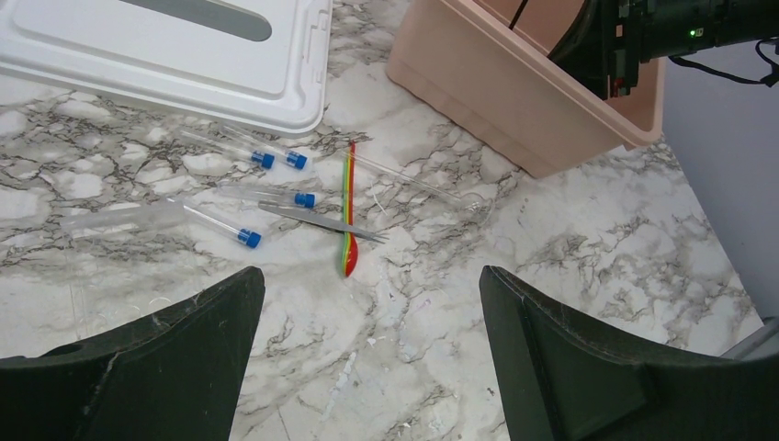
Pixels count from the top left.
With left and right reversed by mistake, which of the metal tweezers at (293, 213) or the white lid at (144, 50) would be picked as 'the one on the left'? The metal tweezers
If someone named the wrong side of the white lid at (144, 50) for the metal tweezers at (293, 213) from the camera's view, which side would a correction say: left or right? Right
